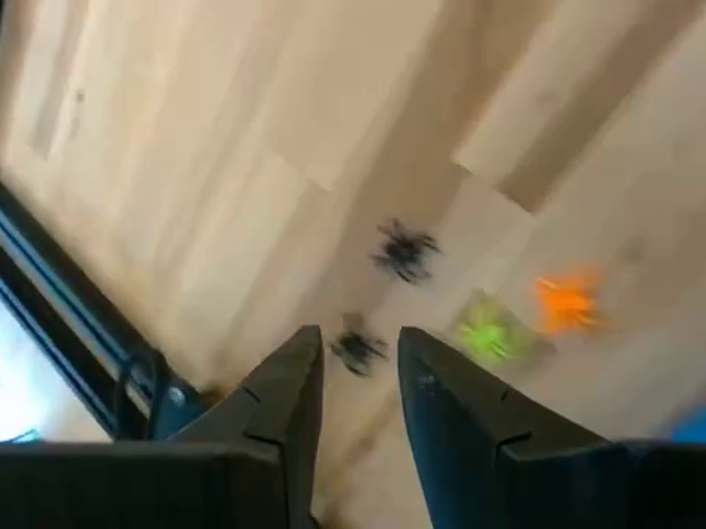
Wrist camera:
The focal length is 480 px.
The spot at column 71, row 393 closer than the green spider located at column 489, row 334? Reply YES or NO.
NO

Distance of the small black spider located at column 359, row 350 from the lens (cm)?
25.5 centimeters

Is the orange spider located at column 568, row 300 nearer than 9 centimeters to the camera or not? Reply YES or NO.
NO

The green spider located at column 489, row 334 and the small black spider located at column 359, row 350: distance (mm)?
69 millimeters

